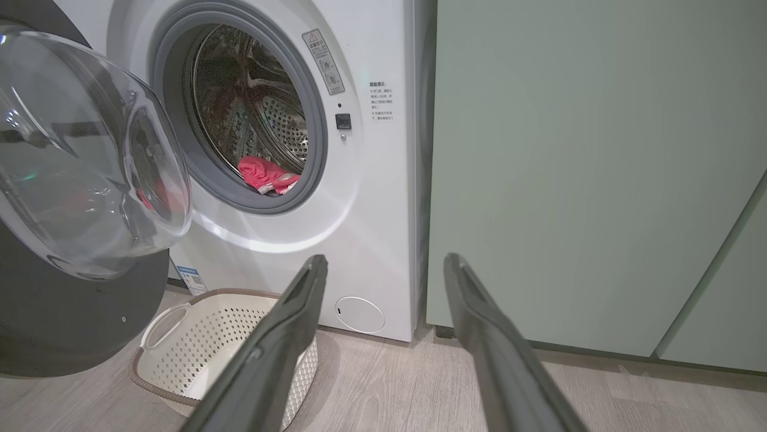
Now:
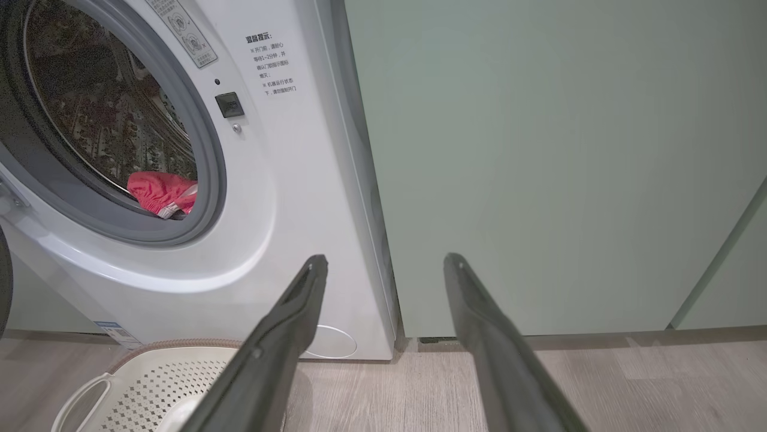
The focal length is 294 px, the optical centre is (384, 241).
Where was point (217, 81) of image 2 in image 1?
[339, 105]
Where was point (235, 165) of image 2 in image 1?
[333, 162]
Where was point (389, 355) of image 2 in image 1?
[409, 338]
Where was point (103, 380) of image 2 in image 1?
[184, 308]
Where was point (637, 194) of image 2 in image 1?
[625, 229]
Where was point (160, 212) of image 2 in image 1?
[260, 188]
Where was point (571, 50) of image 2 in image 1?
[580, 120]
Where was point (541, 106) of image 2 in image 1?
[556, 154]
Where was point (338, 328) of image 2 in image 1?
[374, 303]
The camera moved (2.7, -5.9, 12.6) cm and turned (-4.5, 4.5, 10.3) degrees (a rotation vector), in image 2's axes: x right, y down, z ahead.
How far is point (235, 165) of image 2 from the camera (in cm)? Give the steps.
In image 1: (333, 162)
Lens distortion: small
With the camera's turn undone = (333, 162) rotated by (4.5, -4.5, -10.3) degrees = (291, 148)
Shift in x = 291 − 235 = 56 px
Pixels from centre = 291 − 384 = -93 px
Depth = (focal length × move right − pixels from centre × move ahead) / shift = (294 × 2.7 − (-93) × 12.6) / 56 = (793.8 − (-1171.8)) / 56 = 1965.6 / 56 = 35.1 cm
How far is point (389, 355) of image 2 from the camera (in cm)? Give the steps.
In image 1: (409, 338)
Lens distortion: small
With the camera's turn undone = (409, 338) rotated by (4.5, -4.5, -10.3) degrees = (400, 309)
Shift in y = 309 − 355 = -46 px
Pixels from centre = 309 − 241 = 68 px
Depth = (focal length × move down − pixels from centre × move ahead) / shift = (294 × (-5.9) − 68 × 12.6) / (-46) = (-1734.6 − 856.8) / (-46) = -2591.4 / (-46) = 56.3 cm
